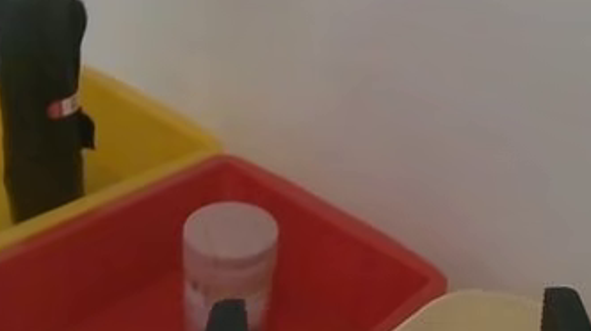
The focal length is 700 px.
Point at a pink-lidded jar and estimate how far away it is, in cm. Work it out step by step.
Pixel: (228, 237)
Endpoints: (184, 275), (271, 275)
Size in pixels = 271 − 184 = 87 px
Physical size ≈ 4.4 cm
Depth = focal length × physical size / size in pixels = 700 × 4.4 / 87 = 35.4 cm
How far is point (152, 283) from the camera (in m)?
0.435
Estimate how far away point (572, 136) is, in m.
0.364
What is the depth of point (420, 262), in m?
0.383
